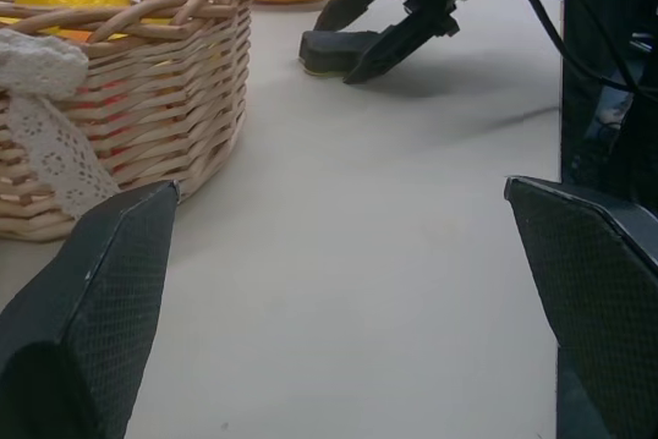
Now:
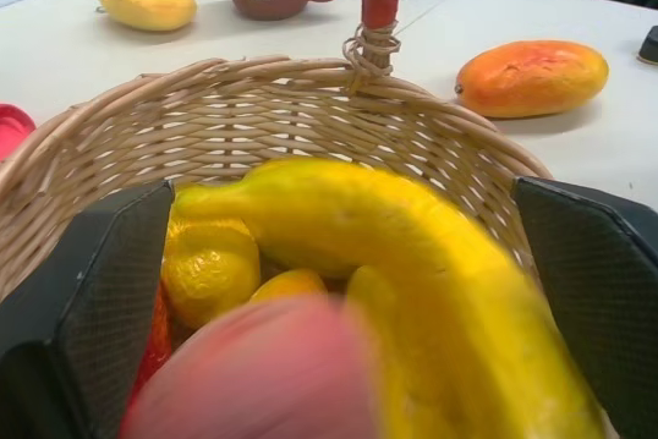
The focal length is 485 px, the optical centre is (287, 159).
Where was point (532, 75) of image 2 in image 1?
out of view
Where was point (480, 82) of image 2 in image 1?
out of view
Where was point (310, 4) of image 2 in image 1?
out of view
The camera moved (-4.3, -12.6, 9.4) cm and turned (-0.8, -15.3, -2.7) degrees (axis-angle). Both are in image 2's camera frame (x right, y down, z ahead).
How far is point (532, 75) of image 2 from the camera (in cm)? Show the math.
Same point in image 1: out of view, so can't triangulate
Depth: about 33.6 cm
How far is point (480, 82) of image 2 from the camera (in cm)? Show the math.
Same point in image 1: out of view, so can't triangulate
Depth: about 34.9 cm
